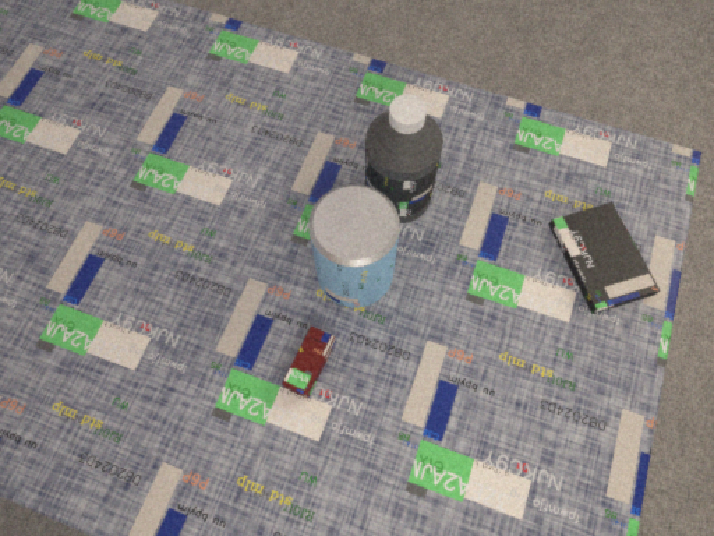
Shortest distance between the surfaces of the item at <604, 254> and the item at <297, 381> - 24 cm
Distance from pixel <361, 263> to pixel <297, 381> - 13 cm
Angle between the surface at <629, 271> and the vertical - 90°
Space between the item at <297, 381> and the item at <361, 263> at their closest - 3 cm
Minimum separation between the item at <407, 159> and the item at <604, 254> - 12 cm
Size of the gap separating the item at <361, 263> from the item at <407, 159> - 3 cm
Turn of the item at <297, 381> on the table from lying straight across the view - 66°
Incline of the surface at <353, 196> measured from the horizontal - 0°
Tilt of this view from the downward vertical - 22°
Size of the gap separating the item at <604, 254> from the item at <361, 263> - 16 cm
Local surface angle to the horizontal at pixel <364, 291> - 90°
